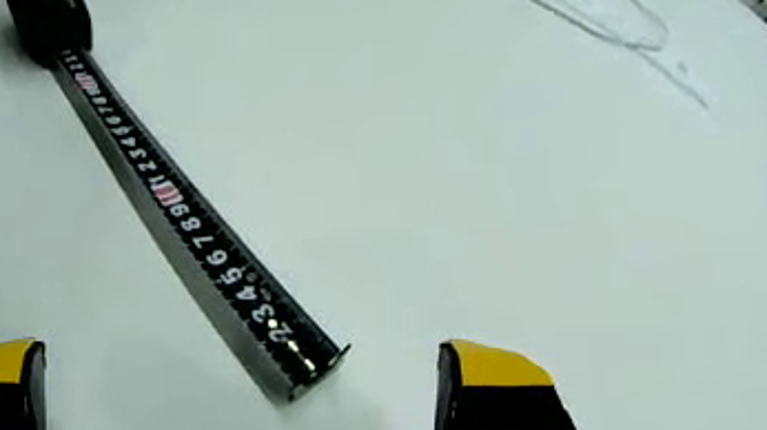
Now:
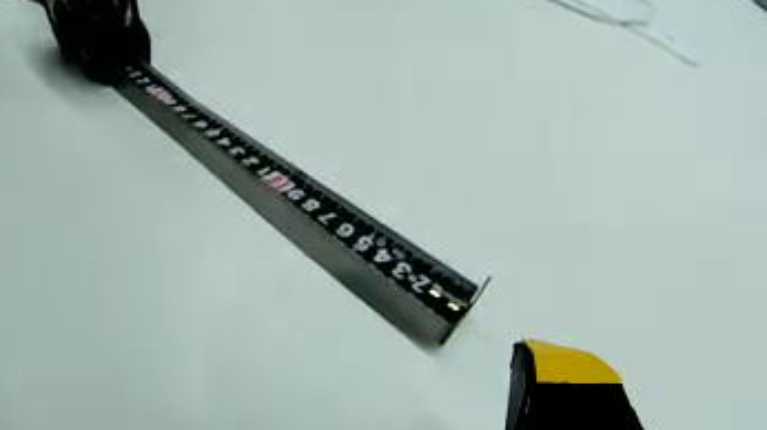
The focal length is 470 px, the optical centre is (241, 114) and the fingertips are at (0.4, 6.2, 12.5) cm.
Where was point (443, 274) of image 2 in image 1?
[305, 327]
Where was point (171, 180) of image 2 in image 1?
[79, 177]
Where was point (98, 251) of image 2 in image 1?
out of view
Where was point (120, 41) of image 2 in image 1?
[64, 23]
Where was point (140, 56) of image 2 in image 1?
[80, 40]
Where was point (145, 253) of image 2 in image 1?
[34, 248]
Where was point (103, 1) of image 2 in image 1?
out of view
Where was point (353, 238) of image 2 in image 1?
[222, 268]
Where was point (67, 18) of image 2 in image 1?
[19, 1]
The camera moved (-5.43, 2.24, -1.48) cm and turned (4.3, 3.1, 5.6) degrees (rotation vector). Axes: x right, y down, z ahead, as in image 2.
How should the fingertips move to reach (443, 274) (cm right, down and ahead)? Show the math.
Match in image 1: (305, 327)
Lens distortion: too large to triangulate
Depth by eye ≈ 16.1 cm
Right of the camera ≈ 7.7 cm
Down from the camera ≈ 6.1 cm
Offset = (right, down, depth) - fingertips = (7.7, 6.1, 16.1) - (0.4, 6.2, 12.5) = (7.3, -0.1, 3.6) cm
Is that point where the fingertips would close? no
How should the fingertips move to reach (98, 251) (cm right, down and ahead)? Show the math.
Match in image 1: out of view, so can't triangulate
Depth by eye ≈ 19.1 cm
Right of the camera ≈ -6.2 cm
Down from the camera ≈ 6.0 cm
Offset = (right, down, depth) - fingertips = (-6.2, 6.0, 19.1) - (0.4, 6.2, 12.5) = (-6.6, -0.2, 6.6) cm
Is that point where the fingertips would close? no
